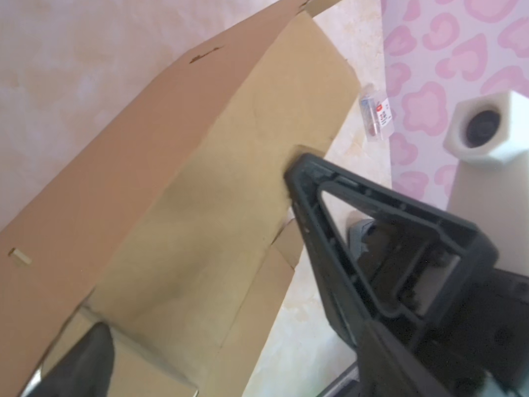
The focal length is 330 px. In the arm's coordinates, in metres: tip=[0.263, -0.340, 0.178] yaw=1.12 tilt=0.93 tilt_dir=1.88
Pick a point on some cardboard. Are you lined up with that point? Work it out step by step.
Cardboard: pixel (153, 224)
Going straight down, the gripper lands at: (185, 322)
Gap right in the picture ≈ -0.011 m
Gap up in the picture ≈ 0.030 m
Picture right, in the arm's axes = (cos(yaw), sin(yaw)) = (cos(1.12), sin(1.12)) = (0.436, 0.900)
Picture up, in the arm's axes = (-sin(yaw), cos(yaw)) = (-0.900, 0.436)
Move = gap right × picture right + gap up × picture up = -0.011 × (0.436, 0.900) + 0.030 × (-0.900, 0.436) = (-0.032, 0.003) m
Target = tip + move = (0.263, -0.340) + (-0.032, 0.003) = (0.231, -0.337) m
Distance to move = √((-0.032)² + 0.003²) = 0.032 m
Lined up (within 0.02 m)? 0.032 ≥ 0.02, so no
